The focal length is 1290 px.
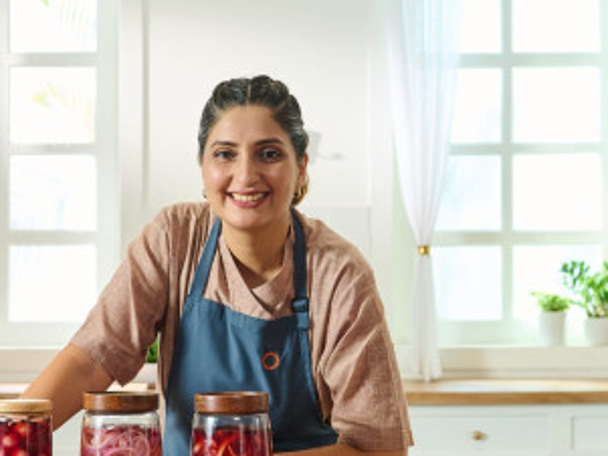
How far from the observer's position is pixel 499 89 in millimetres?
4874

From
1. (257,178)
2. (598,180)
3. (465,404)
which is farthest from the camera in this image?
(598,180)

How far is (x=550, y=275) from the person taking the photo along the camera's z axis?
4.89 m

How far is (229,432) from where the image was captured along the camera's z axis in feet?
5.47

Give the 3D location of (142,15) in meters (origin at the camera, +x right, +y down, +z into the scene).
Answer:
(-0.58, -0.76, 4.61)

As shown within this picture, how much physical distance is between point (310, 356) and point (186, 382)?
228 millimetres

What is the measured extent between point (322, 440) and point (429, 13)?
276 centimetres

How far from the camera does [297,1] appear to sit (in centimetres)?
467

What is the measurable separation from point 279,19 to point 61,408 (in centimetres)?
284

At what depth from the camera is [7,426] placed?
1633mm

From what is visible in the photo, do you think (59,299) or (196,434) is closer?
(196,434)

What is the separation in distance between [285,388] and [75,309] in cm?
280

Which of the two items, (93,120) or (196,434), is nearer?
(196,434)

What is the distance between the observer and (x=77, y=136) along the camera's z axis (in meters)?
4.78

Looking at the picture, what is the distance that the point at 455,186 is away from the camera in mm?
4859

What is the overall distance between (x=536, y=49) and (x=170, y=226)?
3019mm

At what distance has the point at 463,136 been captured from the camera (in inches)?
192

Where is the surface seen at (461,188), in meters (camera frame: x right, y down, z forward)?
(0.59, -0.15, 4.86)

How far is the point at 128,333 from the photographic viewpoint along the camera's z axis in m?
2.12

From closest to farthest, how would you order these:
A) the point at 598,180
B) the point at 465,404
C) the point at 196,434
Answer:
the point at 196,434
the point at 465,404
the point at 598,180

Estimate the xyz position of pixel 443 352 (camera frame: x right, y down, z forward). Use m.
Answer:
(0.51, 0.45, 4.69)

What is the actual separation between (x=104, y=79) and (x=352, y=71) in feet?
3.03

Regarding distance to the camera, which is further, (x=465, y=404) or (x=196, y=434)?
(x=465, y=404)
